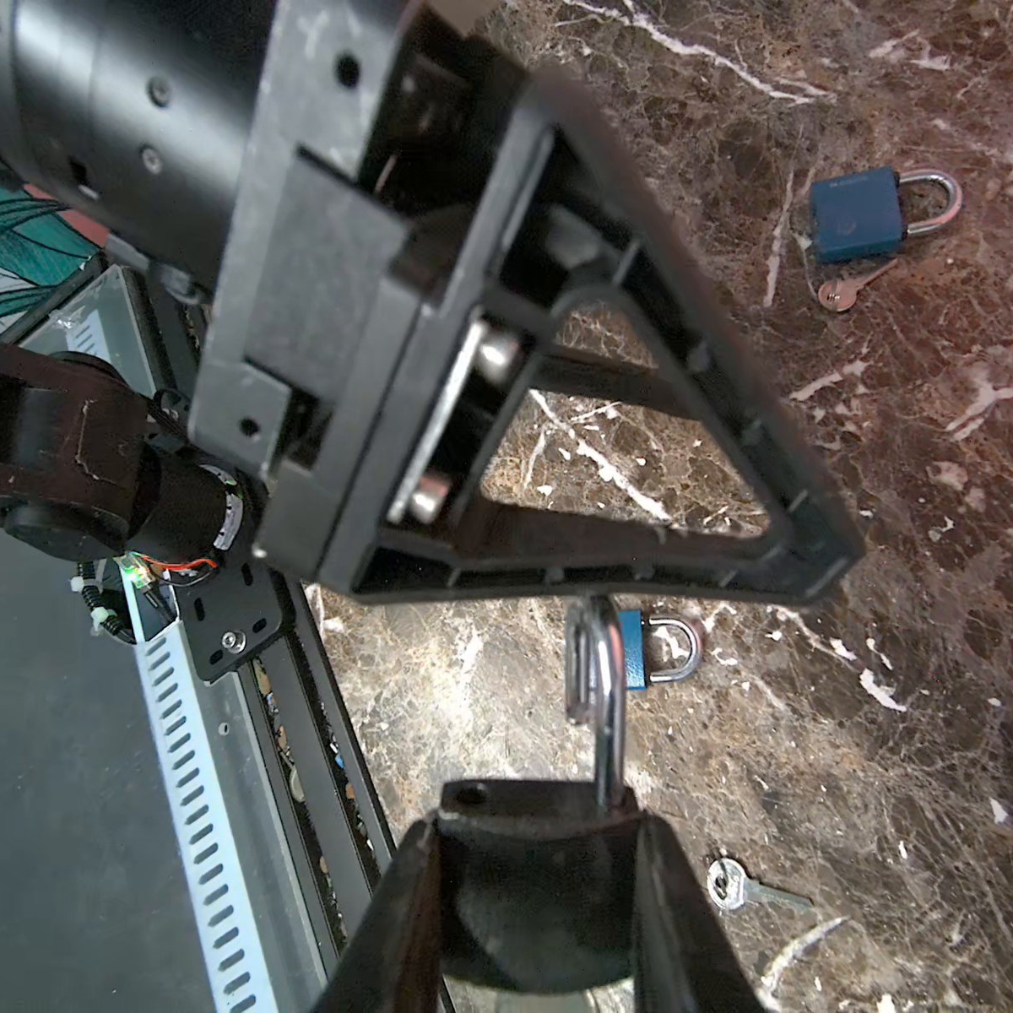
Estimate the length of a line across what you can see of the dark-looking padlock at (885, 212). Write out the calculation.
Real size ~ 4.5 cm
Edges: (876, 168), (894, 251)
Size in pixels = sqrt((894 - 876)**2 + (251 - 168)**2) = 85 px
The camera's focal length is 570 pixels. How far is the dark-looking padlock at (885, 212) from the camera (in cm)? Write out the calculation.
Distance = focal length * real size / size in pixels = 570 * 4.5 / 85 = 30.2 cm
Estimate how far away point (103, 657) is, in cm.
39.9
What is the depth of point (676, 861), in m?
0.078
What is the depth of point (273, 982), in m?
0.307
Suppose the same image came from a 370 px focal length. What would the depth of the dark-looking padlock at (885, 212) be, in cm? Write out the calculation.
Distance = focal length * real size / size in pixels = 370 * 4.5 / 85 = 19.6 cm
